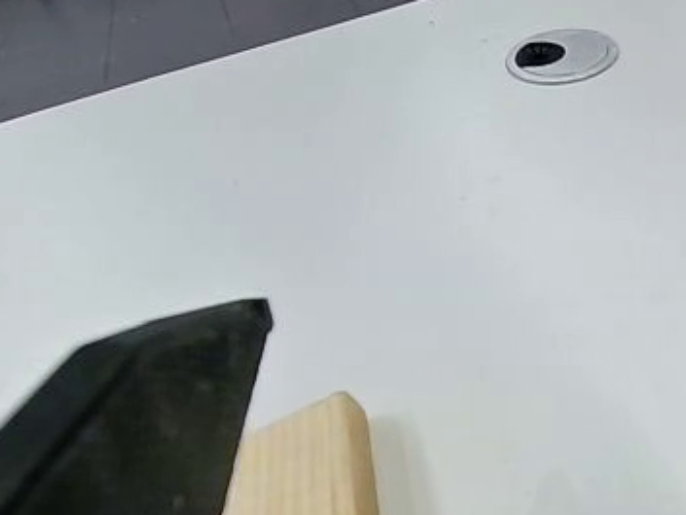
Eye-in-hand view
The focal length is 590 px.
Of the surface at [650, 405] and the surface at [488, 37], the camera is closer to the surface at [650, 405].
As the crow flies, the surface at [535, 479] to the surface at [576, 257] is 10.2 cm.
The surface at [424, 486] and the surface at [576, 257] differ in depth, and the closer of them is the surface at [424, 486].
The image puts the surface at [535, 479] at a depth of 17.0 cm.
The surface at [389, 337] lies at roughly 23.0 cm from the camera.
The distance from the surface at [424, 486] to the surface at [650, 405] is 7.8 cm.
